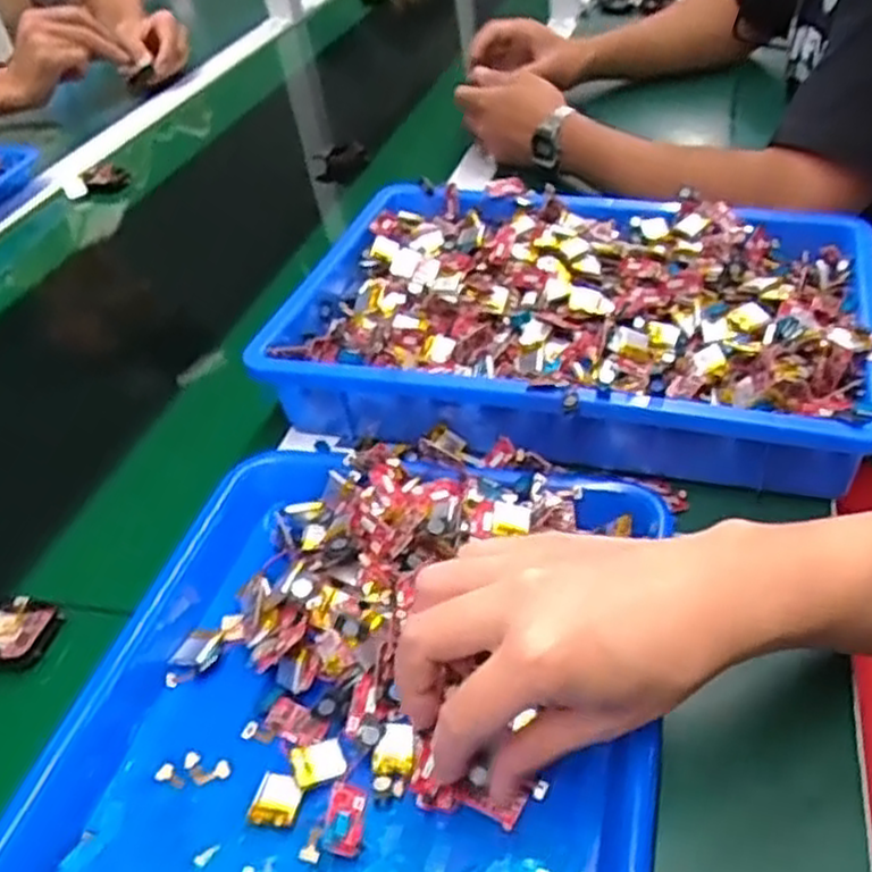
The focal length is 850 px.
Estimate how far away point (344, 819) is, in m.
0.341
